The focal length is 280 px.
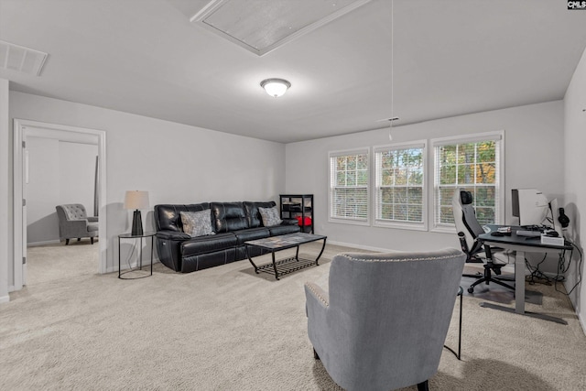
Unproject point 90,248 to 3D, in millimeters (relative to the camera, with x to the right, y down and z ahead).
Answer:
(-4382, 1147, 6148)

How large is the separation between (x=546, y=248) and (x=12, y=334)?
4895 millimetres

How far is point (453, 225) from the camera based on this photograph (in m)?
4.88

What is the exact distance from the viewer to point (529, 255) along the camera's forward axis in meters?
4.12

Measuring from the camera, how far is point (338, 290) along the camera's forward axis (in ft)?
4.71

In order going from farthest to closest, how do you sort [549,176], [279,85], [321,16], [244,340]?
[549,176] → [279,85] → [244,340] → [321,16]

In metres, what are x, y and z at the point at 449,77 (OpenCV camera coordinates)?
(1.73, -1.31, 3.15)

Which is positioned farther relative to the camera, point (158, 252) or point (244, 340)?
point (158, 252)

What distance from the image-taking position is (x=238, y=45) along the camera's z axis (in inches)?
93.8

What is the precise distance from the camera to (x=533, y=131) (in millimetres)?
4156

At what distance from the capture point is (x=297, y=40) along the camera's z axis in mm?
2373

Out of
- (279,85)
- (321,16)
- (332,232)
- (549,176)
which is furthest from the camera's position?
(332,232)

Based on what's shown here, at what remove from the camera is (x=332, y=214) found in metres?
6.61

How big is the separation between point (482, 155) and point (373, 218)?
7.24 feet

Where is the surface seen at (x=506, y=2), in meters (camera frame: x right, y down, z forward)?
(1.43, -1.29, 1.90)

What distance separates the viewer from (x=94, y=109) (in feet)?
14.0

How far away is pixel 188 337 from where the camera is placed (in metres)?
2.42

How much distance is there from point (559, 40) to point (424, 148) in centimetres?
284

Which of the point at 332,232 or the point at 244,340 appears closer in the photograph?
the point at 244,340

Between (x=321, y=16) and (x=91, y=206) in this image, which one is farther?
(x=91, y=206)

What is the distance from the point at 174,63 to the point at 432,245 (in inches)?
191

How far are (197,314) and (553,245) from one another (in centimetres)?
348

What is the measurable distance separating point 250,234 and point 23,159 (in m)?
3.35
